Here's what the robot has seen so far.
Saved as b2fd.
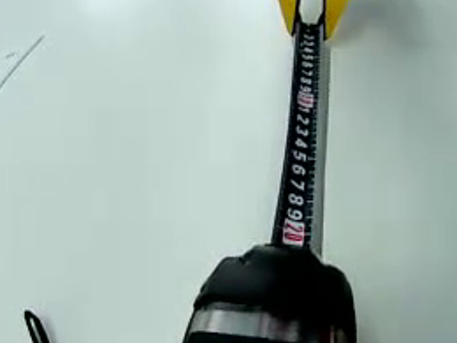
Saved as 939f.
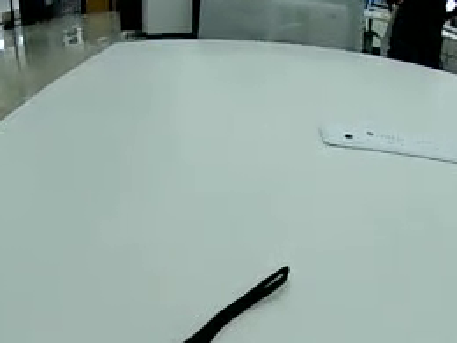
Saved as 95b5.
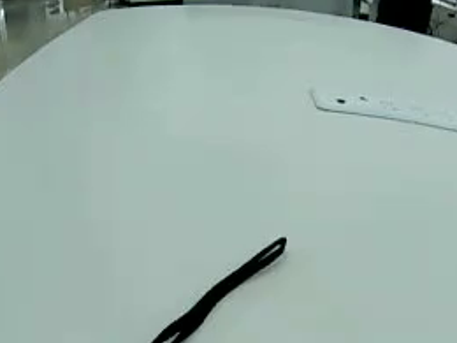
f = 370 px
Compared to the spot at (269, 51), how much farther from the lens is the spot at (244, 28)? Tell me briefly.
Estimated 0.141 metres.
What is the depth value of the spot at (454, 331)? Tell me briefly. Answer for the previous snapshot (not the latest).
That's 0.189 metres.
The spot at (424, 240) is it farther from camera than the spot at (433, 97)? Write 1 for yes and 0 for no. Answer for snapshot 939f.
0
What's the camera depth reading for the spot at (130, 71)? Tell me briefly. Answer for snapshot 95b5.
Estimated at 0.512 metres.
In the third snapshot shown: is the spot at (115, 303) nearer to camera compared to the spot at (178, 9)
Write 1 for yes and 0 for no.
1
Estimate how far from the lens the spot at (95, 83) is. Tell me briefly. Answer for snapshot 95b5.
Close to 0.480 metres.
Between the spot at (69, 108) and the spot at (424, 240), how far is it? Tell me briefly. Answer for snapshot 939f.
Just about 0.539 metres.
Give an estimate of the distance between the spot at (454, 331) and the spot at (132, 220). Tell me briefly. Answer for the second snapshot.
They're about 0.254 metres apart.
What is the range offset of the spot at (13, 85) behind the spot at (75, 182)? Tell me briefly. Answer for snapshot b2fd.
About 0.167 metres.
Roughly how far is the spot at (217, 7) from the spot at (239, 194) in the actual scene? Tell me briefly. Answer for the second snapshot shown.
The distance is about 0.930 metres.
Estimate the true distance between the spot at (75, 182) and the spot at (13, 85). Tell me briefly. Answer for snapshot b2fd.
It comes to 0.272 metres.
